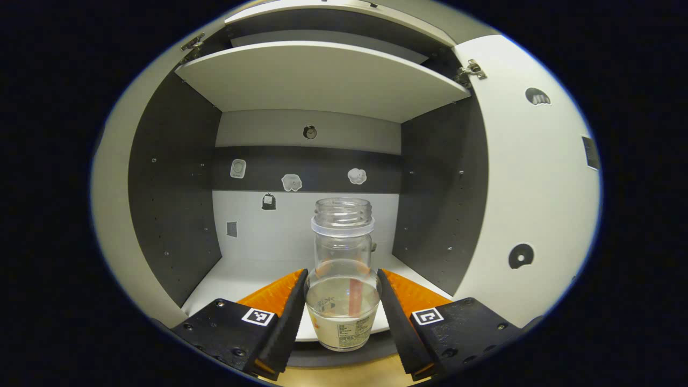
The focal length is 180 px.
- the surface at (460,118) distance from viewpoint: 227 millimetres
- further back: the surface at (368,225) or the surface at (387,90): the surface at (387,90)
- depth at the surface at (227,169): 324 millimetres
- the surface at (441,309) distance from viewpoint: 63 millimetres
